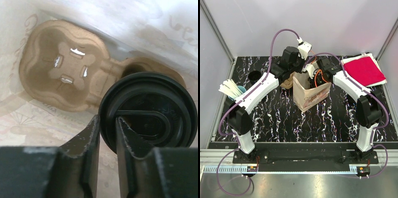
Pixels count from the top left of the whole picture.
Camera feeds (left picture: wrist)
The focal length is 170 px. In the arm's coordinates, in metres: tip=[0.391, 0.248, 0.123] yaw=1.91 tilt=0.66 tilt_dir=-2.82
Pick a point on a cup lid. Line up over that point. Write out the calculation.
Cup lid: at (155, 108)
Spot straight below the gripper: (107, 119)
Gap right in the picture ≈ 0.039 m
Gap up in the picture ≈ 0.012 m
Picture right, in the arm's axes = (cos(yaw), sin(yaw)) = (cos(1.91), sin(1.91)) = (-0.333, 0.943)
Picture up, in the arm's axes = (-sin(yaw), cos(yaw)) = (-0.943, -0.333)
Move = gap right × picture right + gap up × picture up = 0.039 × (-0.333, 0.943) + 0.012 × (-0.943, -0.333) = (-0.024, 0.033) m
Goal = tip + move = (0.391, 0.248) + (-0.024, 0.033) = (0.367, 0.281) m
Length of the move = √((-0.024)² + 0.033²) = 0.041 m
Already lined up (within 0.02 m)? 0.041 ≥ 0.02, so no
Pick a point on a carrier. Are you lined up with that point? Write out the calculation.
Carrier: at (57, 66)
Spot straight below the gripper: (107, 119)
Gap right in the picture ≈ -0.061 m
Gap up in the picture ≈ 0.046 m
Picture right, in the arm's axes = (cos(yaw), sin(yaw)) = (cos(1.91), sin(1.91)) = (-0.333, 0.943)
Picture up, in the arm's axes = (-sin(yaw), cos(yaw)) = (-0.943, -0.333)
Move = gap right × picture right + gap up × picture up = -0.061 × (-0.333, 0.943) + 0.046 × (-0.943, -0.333) = (-0.023, -0.073) m
Goal = tip + move = (0.391, 0.248) + (-0.023, -0.073) = (0.368, 0.175) m
Length of the move = √((-0.023)² + (-0.073)²) = 0.077 m
Lined up (within 0.02 m)? 0.077 ≥ 0.02, so no
